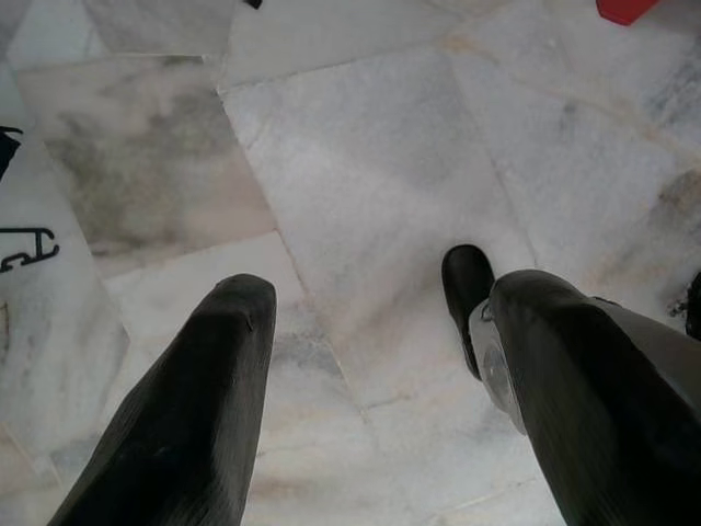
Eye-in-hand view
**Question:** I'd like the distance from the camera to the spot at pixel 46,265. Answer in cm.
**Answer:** roughly 72.5 centimetres

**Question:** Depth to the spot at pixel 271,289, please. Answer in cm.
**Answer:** roughly 10.0 centimetres

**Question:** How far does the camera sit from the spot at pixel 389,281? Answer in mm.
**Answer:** roughly 642 millimetres

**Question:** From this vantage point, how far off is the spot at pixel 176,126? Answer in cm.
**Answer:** roughly 67.6 centimetres

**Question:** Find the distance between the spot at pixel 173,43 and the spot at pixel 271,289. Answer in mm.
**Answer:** roughly 711 millimetres

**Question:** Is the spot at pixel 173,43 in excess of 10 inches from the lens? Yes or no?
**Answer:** yes

